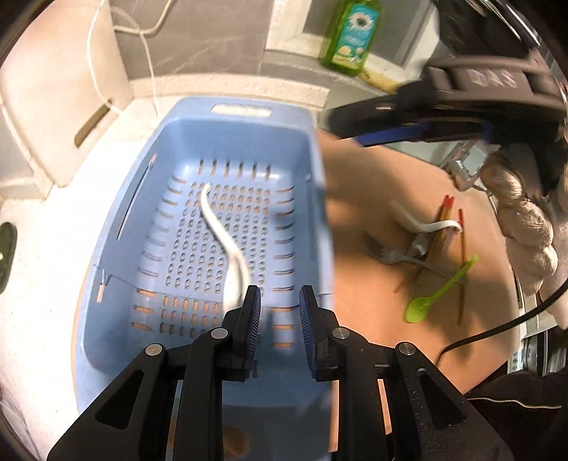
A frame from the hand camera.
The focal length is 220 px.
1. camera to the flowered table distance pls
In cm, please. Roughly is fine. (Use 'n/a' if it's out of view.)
n/a
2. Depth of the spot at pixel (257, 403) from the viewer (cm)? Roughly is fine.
15
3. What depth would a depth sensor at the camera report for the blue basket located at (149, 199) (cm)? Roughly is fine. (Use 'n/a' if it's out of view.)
19
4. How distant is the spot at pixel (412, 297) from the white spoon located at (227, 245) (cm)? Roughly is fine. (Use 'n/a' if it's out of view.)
22
